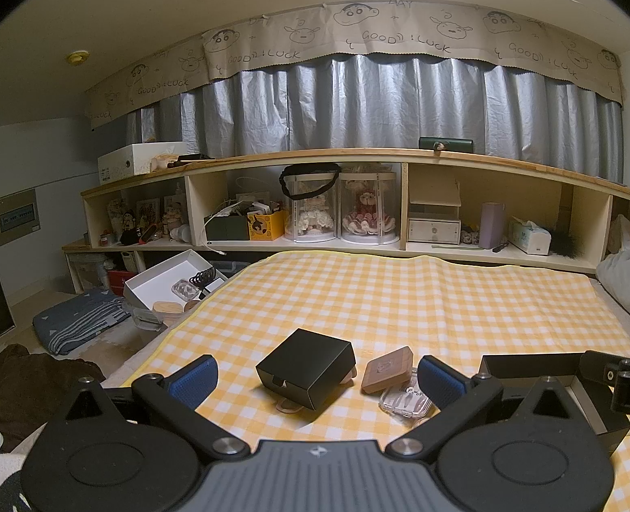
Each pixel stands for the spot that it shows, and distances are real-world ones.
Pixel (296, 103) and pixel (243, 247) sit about 24.0 inches from each other.
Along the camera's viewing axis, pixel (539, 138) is 33.2 inches out.
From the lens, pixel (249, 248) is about 37.7 inches away.
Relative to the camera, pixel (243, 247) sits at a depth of 37.8 inches.
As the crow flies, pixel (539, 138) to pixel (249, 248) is 44.9 inches.
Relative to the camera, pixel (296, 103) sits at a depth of 43.0 inches.
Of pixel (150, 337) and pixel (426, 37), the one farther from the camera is pixel (426, 37).
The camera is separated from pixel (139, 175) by 38.3 inches.
